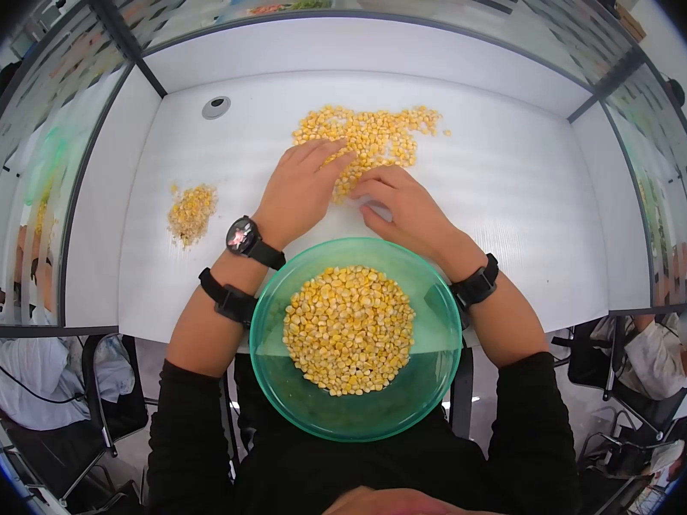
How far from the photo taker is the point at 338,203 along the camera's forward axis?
14.47 inches

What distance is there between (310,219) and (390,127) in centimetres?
21.7

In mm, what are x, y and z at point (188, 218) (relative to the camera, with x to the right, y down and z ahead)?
(-238, -60, 351)

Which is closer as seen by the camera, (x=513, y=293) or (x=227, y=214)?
(x=513, y=293)

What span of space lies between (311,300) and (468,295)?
201mm

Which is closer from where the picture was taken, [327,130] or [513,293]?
[513,293]

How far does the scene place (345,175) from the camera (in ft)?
1.220

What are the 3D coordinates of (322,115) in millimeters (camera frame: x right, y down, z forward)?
(-34, -232, 387)

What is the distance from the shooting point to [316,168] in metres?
0.303

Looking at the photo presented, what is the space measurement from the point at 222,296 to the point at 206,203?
0.165 metres

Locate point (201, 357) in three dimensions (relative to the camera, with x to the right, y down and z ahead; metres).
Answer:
(-0.167, 0.119, 0.263)

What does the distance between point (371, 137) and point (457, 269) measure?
23.8 cm

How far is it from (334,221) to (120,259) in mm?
387

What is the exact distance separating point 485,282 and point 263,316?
0.876ft

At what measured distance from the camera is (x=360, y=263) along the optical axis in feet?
1.081

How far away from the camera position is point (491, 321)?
29.1 cm

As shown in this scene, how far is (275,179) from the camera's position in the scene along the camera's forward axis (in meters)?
0.308

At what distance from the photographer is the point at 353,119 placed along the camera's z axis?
0.389 m

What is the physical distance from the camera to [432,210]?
31.2cm

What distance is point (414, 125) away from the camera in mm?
392
